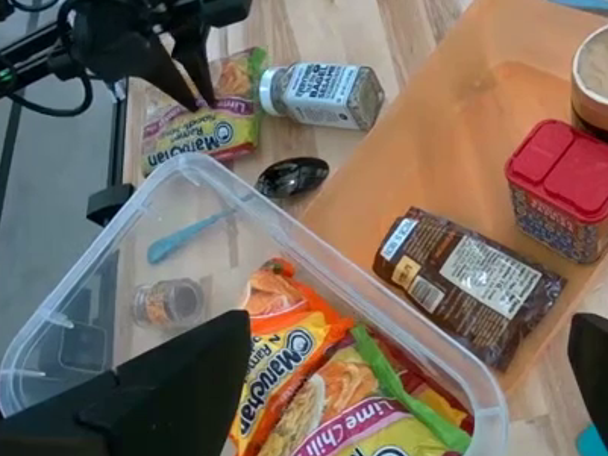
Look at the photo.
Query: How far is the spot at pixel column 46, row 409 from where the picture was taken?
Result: Somewhere near 6.7 centimetres.
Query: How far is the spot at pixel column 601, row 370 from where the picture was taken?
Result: Somewhere near 8.7 centimetres.
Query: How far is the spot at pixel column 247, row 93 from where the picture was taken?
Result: Somewhere near 48.5 centimetres.
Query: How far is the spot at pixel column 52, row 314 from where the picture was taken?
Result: Somewhere near 31.7 centimetres.
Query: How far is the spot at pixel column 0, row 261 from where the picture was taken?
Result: Somewhere near 207.2 centimetres.
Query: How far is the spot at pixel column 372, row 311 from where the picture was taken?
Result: Somewhere near 23.0 centimetres.
